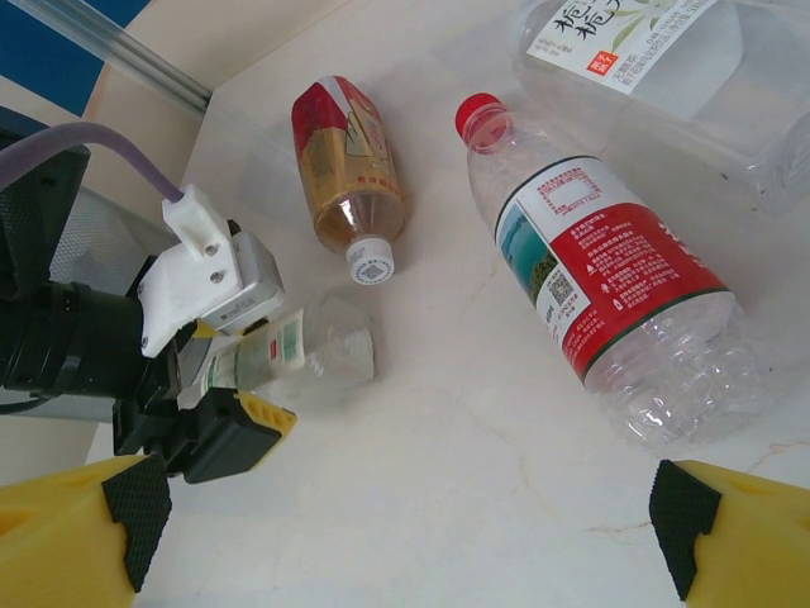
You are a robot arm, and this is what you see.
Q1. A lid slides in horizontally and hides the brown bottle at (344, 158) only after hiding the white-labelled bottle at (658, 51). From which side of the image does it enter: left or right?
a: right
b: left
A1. a: right

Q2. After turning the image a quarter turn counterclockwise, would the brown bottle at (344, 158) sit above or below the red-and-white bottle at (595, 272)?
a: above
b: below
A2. b: below

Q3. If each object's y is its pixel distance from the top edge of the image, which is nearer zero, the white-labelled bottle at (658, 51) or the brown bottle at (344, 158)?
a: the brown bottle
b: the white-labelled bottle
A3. b: the white-labelled bottle

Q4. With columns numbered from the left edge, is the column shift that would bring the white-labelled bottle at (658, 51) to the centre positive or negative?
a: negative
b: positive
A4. a: negative

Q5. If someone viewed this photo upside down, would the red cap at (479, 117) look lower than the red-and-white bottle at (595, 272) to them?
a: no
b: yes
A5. b: yes

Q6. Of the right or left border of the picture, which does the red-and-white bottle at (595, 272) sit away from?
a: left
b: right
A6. a: left

